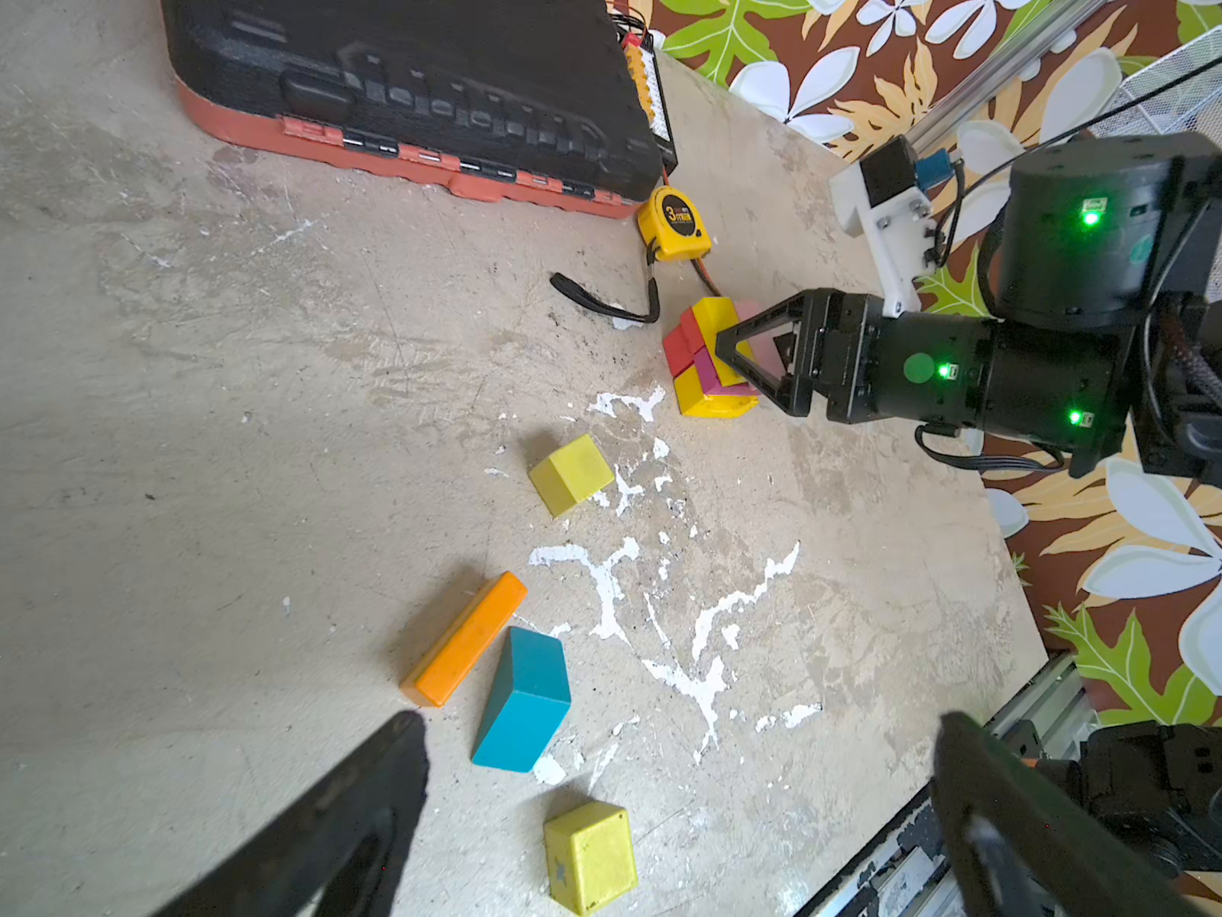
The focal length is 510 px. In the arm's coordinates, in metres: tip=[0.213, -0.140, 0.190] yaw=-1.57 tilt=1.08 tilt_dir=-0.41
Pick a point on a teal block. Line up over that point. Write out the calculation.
Teal block: at (528, 704)
Going straight down, the gripper lands at: (425, 745)
Offset right in the image: about 0.034 m
Offset up in the image: about 0.015 m
Image right, in the arm's axes = (cos(yaw), sin(yaw)) = (cos(-1.57), sin(-1.57)) = (0.001, -1.000)
Image up, in the arm's axes = (-sin(yaw), cos(yaw)) = (1.000, 0.001)
Move = offset right * image right + offset up * image up = 0.034 * (0.001, -1.000) + 0.015 * (1.000, 0.001) = (0.015, -0.034) m
Target = tip + move = (0.213, -0.140) + (0.015, -0.034) = (0.228, -0.174) m
Length of the move = sqrt(0.015^2 + (-0.034)^2) = 0.037 m
Lined up to begin with (within 0.02 m)? 0.037 >= 0.02, so no
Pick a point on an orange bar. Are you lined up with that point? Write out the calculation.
Orange bar: at (447, 663)
Going straight down, the gripper lands at: (425, 745)
Offset right in the image: about -0.004 m
Offset up in the image: about 0.028 m
Image right, in the arm's axes = (cos(yaw), sin(yaw)) = (cos(-1.57), sin(-1.57)) = (0.001, -1.000)
Image up, in the arm's axes = (-sin(yaw), cos(yaw)) = (1.000, 0.001)
Move = offset right * image right + offset up * image up = -0.004 * (0.001, -1.000) + 0.028 * (1.000, 0.001) = (0.028, 0.004) m
Target = tip + move = (0.213, -0.140) + (0.028, 0.004) = (0.241, -0.136) m
Length of the move = sqrt(0.028^2 + 0.004^2) = 0.028 m
Lined up (within 0.02 m)? 0.028 >= 0.02, so no
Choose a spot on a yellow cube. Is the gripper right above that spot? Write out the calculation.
Yellow cube: at (589, 835)
Going straight down, the gripper lands at: (425, 745)
Offset right in the image: about 0.068 m
Offset up in the image: about -0.034 m
Image right, in the arm's axes = (cos(yaw), sin(yaw)) = (cos(-1.57), sin(-1.57)) = (0.001, -1.000)
Image up, in the arm's axes = (-sin(yaw), cos(yaw)) = (1.000, 0.001)
Move = offset right * image right + offset up * image up = 0.068 * (0.001, -1.000) + (-0.034) * (1.000, 0.001) = (-0.034, -0.068) m
Target = tip + move = (0.213, -0.140) + (-0.034, -0.068) = (0.179, -0.208) m
Length of the move = sqrt((-0.034)^2 + (-0.068)^2) = 0.076 m
Lined up (within 0.02 m)? 0.076 >= 0.02, so no
